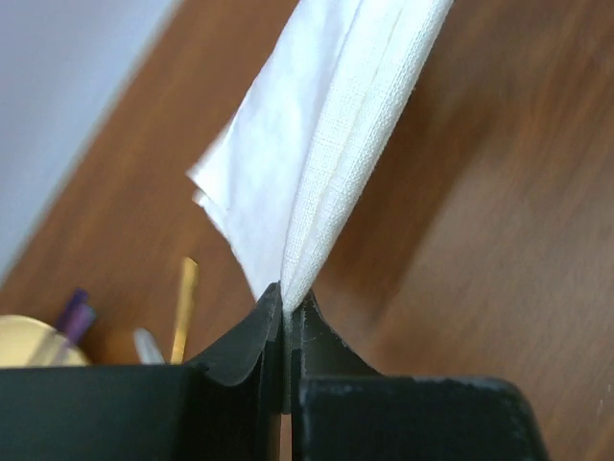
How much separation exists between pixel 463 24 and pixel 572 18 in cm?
6.7

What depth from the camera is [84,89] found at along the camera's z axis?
35.2cm

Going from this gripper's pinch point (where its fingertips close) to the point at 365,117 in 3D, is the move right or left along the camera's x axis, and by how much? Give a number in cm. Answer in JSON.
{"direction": "right", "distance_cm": 2.3}

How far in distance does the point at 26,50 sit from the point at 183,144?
157 mm

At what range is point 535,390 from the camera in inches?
8.58

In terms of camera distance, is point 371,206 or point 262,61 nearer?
point 371,206

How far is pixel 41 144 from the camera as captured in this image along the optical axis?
0.353m

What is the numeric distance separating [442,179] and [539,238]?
0.228 feet

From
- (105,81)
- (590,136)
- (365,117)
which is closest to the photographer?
(365,117)

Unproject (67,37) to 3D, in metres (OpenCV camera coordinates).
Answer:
(-0.222, -0.177, 0.334)

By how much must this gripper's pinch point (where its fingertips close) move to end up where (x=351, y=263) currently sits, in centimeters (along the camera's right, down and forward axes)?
(3.5, -0.4, 11.1)

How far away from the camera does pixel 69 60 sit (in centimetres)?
34.3

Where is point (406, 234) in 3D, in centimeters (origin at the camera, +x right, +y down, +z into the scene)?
(6.3, 0.1, 25.2)

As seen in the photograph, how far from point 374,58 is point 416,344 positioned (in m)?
0.185

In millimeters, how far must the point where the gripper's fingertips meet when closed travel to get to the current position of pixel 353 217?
127

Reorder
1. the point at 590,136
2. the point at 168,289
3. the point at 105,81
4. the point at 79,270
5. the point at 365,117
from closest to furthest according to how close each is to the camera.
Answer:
the point at 365,117, the point at 590,136, the point at 168,289, the point at 79,270, the point at 105,81

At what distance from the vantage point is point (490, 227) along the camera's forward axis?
0.238 meters

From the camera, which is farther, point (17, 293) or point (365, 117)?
point (17, 293)

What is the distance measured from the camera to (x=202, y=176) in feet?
0.931

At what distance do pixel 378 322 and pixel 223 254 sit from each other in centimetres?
12.6

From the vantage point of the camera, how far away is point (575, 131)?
234mm

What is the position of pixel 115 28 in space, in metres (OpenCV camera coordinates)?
(-0.188, -0.195, 0.351)

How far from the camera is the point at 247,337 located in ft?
0.303

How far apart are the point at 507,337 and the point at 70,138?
398 mm

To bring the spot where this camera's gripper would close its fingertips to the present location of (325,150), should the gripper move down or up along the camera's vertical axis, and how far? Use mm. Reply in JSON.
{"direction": "up", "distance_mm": 51}

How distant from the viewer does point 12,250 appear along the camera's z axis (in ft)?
1.133
